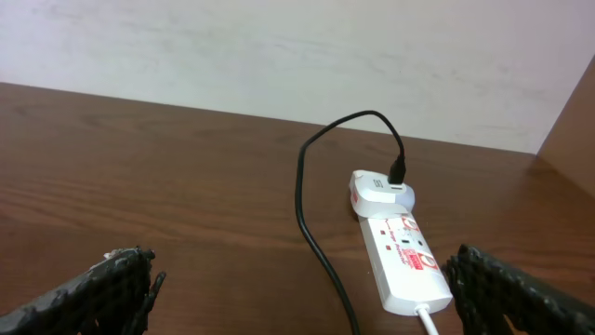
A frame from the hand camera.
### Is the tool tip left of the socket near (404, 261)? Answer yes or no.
Yes

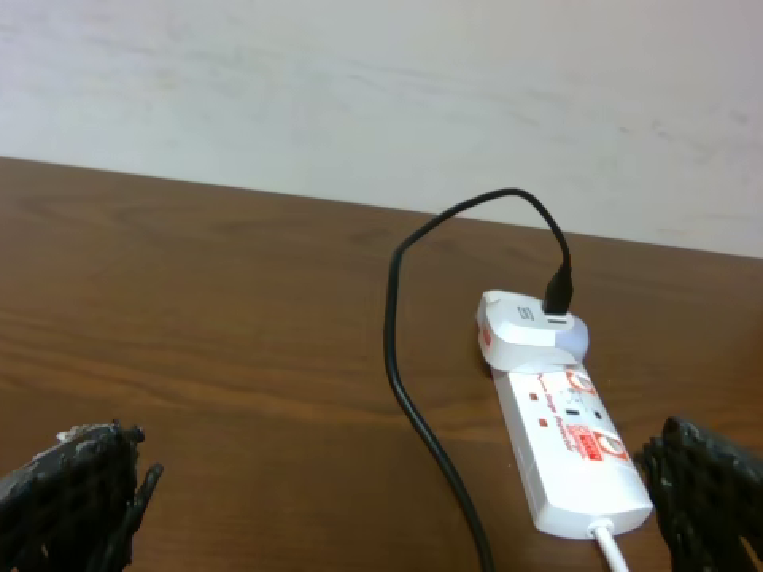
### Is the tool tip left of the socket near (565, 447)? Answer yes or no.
Yes

